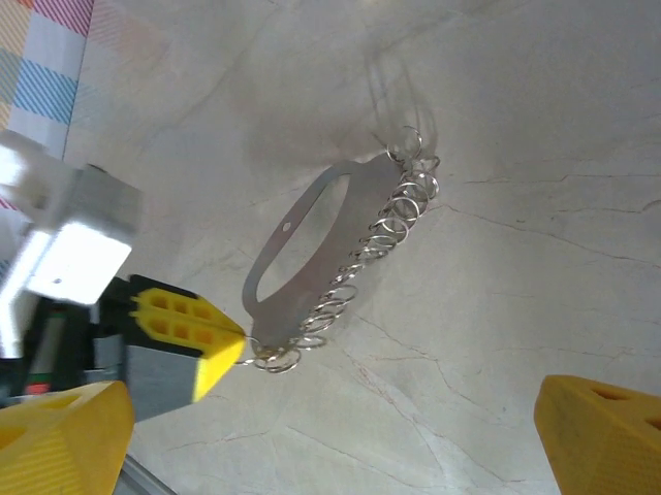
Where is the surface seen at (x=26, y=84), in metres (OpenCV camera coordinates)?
(-0.520, -0.287, 0.699)

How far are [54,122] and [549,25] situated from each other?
2.670 feet

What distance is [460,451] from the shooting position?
205mm

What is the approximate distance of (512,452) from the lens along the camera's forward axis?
0.622 ft

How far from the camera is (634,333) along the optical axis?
0.551ft

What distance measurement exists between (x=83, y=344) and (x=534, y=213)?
21.7cm

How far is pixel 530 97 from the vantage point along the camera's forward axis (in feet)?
0.689

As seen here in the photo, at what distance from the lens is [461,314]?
216 millimetres

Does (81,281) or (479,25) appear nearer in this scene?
(81,281)

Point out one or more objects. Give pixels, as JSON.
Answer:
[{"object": "keyring", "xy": [331, 242]}]

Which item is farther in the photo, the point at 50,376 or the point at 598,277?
the point at 598,277

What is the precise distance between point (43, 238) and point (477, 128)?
0.212 metres

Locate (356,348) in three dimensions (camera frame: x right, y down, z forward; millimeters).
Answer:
(19, 62, 254)

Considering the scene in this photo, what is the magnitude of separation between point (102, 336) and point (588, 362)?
0.700 feet

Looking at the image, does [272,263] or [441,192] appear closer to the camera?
[441,192]

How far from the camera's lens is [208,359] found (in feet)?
0.650

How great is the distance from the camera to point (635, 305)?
16.9 centimetres

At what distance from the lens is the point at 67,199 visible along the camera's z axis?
0.142 metres
